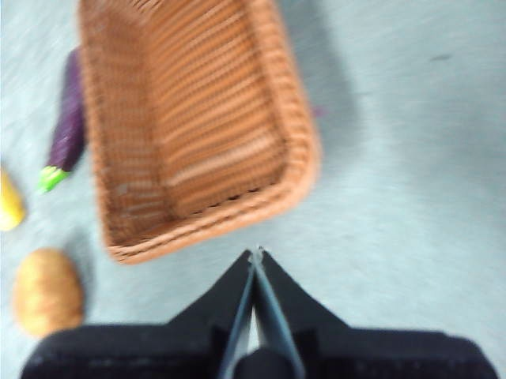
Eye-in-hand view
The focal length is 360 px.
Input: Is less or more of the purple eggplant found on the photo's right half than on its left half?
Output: less
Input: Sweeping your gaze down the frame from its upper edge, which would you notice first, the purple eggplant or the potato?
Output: the purple eggplant
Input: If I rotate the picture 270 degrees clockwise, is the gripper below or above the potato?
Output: above
